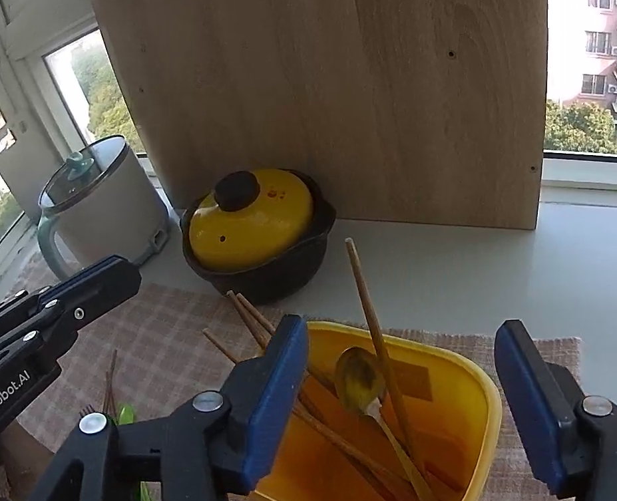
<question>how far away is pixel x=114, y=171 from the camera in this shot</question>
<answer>50.5 centimeters from the camera.</answer>
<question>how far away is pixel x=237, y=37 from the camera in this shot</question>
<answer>39.9 centimeters from the camera.</answer>
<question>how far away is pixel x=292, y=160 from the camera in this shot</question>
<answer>49.0 centimeters from the camera.</answer>
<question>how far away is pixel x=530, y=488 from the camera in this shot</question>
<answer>24.3 centimeters from the camera.</answer>
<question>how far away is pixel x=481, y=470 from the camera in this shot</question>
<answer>16.1 centimeters from the camera.</answer>
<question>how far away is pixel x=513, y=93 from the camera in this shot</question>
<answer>32.2 centimeters from the camera.</answer>
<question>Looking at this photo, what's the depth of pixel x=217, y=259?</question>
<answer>It's about 41.5 centimeters away.</answer>
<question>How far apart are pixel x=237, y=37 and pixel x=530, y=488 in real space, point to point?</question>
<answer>It's about 50.7 centimeters.</answer>
